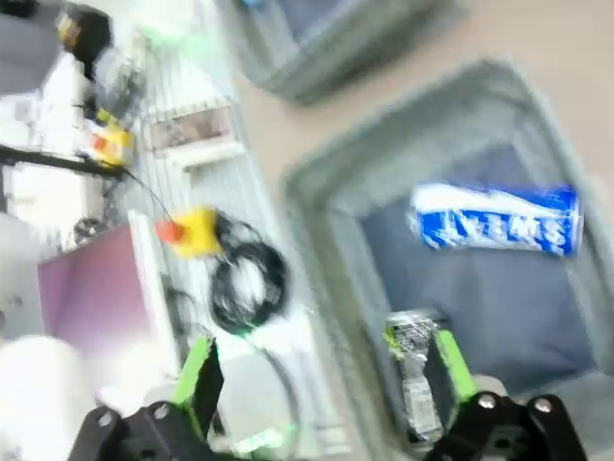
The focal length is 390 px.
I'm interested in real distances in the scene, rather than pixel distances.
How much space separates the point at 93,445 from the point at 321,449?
54.7cm

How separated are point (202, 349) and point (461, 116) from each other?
0.923 feet

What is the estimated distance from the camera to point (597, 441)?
0.624 ft

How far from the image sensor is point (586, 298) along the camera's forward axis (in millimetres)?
249

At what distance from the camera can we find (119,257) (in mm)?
726

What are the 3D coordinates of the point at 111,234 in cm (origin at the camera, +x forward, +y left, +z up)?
(73.7, 40.5, -0.9)

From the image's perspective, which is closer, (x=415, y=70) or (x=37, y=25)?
(x=415, y=70)

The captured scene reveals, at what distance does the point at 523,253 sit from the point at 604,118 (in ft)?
0.46

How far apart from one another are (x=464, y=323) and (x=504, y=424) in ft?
0.79

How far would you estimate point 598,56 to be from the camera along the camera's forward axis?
9.81 inches

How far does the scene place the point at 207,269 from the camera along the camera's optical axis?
0.69 meters

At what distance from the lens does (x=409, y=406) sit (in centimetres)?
31.9

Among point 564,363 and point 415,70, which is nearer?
point 564,363

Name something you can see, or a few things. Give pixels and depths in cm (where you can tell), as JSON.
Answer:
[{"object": "crushed dark can", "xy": [415, 380]}, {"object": "blue white-lettered can", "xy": [496, 221], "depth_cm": 25.9}]

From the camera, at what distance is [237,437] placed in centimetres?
47.0

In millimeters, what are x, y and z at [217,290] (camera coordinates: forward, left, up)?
(641, 152, -102)

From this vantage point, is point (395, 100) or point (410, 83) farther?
point (410, 83)

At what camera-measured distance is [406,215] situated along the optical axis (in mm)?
344
